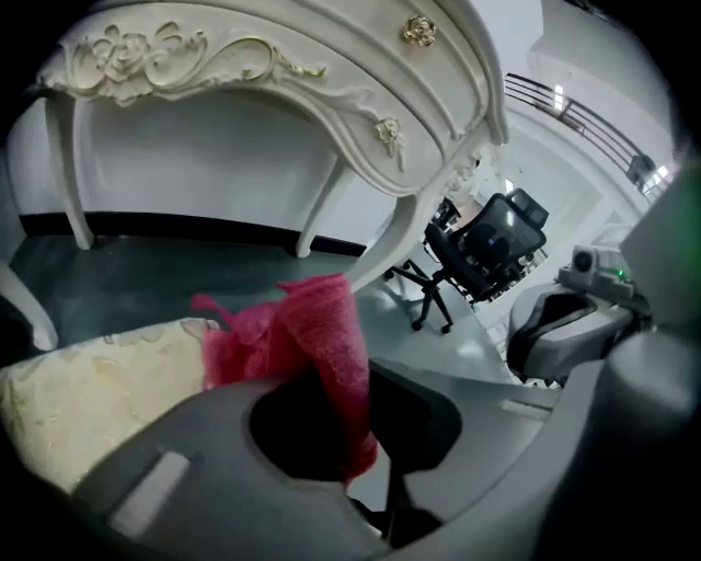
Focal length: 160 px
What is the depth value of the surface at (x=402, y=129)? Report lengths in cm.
14.3 centimeters

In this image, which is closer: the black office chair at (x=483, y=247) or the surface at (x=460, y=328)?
the black office chair at (x=483, y=247)

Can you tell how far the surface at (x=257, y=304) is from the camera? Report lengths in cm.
54.3 centimeters

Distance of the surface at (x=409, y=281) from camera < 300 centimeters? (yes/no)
yes

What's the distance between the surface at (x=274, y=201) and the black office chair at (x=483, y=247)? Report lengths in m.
1.360 meters

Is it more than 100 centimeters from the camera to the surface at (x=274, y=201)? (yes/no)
no

